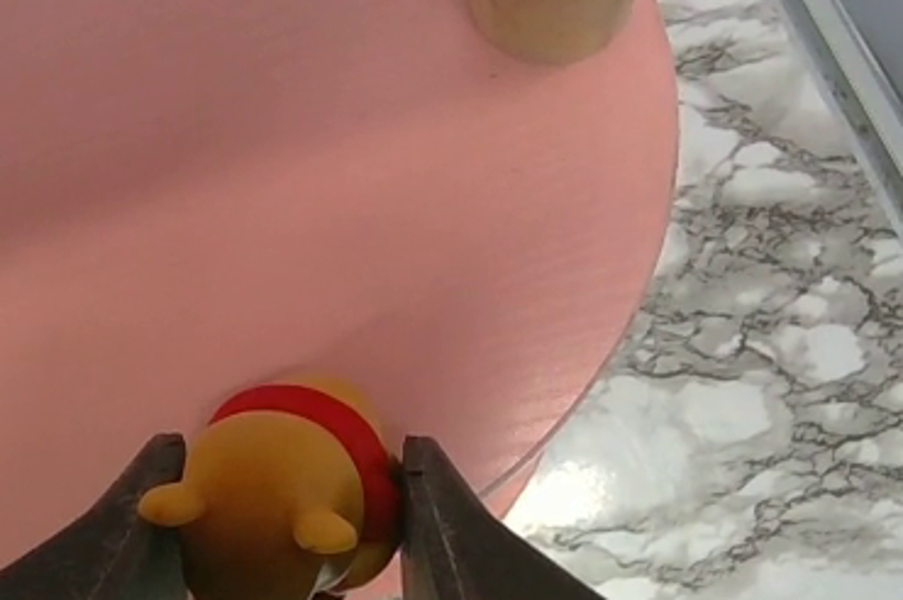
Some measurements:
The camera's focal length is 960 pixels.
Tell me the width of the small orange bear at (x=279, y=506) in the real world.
Around 0.037 m
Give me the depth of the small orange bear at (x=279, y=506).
Around 0.118 m
